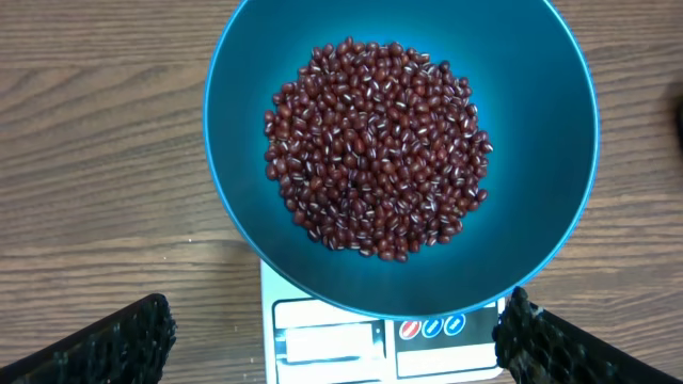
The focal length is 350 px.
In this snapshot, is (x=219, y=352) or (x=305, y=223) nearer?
(x=305, y=223)

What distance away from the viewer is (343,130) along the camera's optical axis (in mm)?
188

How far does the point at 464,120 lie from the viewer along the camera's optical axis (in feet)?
0.657

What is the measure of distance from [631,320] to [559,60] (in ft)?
0.685

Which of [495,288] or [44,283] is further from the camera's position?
[44,283]

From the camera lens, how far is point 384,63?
19.7 centimetres

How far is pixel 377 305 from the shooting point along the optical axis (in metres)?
0.142

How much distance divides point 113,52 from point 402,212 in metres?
0.228

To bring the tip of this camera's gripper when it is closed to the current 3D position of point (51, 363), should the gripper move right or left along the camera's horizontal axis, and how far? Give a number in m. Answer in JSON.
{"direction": "left", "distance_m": 0.050}

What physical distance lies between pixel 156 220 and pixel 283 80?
4.97 inches

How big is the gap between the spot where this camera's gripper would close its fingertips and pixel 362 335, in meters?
0.132

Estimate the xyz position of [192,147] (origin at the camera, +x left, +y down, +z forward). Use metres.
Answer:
(0.103, -0.031, 0.237)

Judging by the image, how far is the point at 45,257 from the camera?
220 millimetres

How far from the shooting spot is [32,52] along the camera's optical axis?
0.774 ft

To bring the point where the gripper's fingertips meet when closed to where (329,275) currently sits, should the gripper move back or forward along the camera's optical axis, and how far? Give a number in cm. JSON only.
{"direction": "forward", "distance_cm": 6.7}

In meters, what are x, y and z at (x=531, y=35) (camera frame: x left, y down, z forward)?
(-0.092, -0.076, 0.166)

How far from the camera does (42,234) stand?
22.2 cm

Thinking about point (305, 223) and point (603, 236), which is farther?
point (603, 236)

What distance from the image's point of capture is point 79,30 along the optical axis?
241 millimetres

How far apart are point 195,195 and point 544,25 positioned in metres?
0.221

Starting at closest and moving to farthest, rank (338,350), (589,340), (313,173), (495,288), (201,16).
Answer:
(589,340)
(495,288)
(313,173)
(338,350)
(201,16)

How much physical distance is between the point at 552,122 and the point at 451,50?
7.0 cm

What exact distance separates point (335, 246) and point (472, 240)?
0.241 ft

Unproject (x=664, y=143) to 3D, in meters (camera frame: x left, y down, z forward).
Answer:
(-0.252, -0.039, 0.269)

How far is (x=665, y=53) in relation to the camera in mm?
279

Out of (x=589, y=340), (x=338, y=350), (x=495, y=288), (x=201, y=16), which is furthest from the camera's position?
(x=201, y=16)

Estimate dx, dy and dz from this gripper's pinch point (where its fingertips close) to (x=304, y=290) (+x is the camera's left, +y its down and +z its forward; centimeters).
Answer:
(1.4, 0.3, 3.7)
